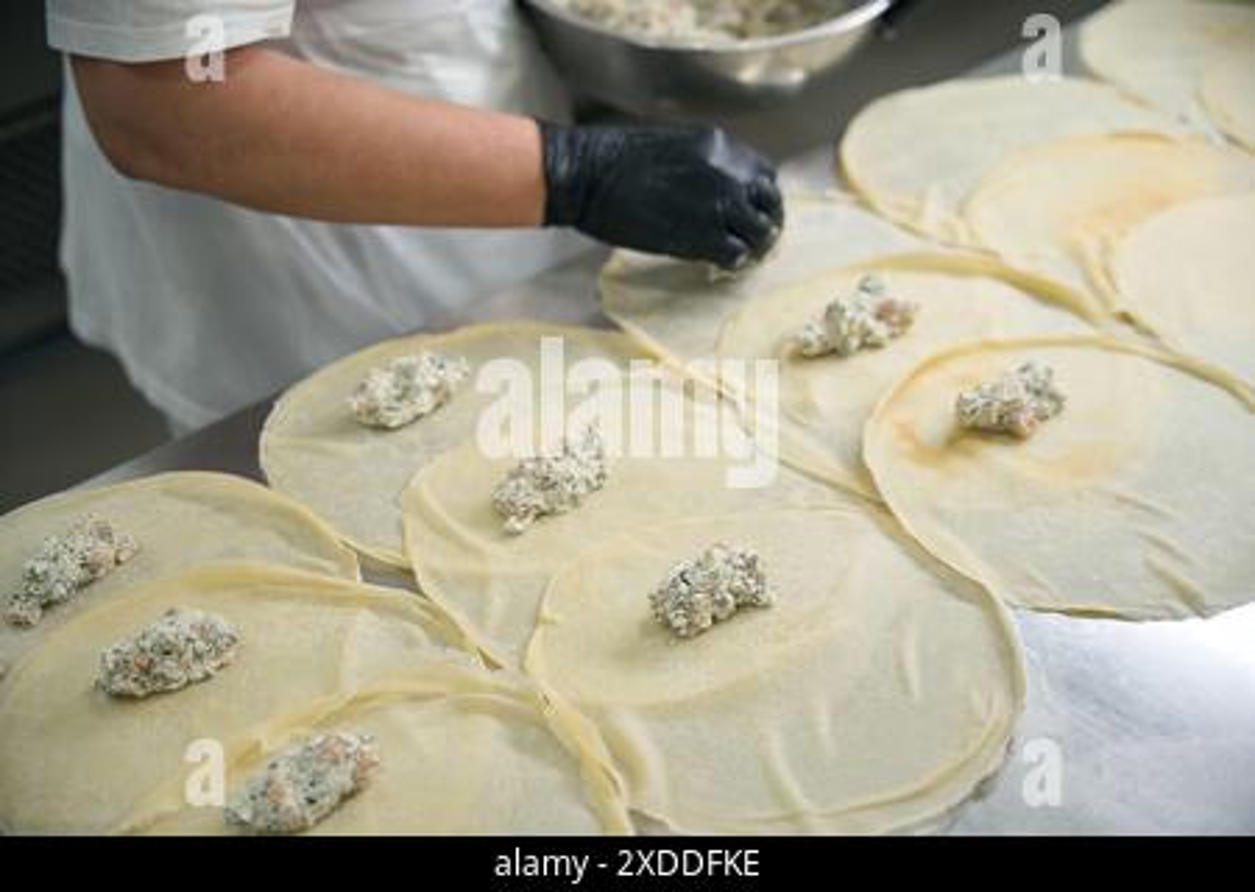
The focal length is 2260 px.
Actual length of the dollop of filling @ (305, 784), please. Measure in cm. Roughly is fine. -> 7 cm
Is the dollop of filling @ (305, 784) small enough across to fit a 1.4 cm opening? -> nope
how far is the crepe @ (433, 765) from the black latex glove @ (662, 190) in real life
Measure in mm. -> 375 mm
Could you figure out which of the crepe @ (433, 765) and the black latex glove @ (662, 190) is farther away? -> the black latex glove
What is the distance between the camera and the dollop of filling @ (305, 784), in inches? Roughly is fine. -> 38 in
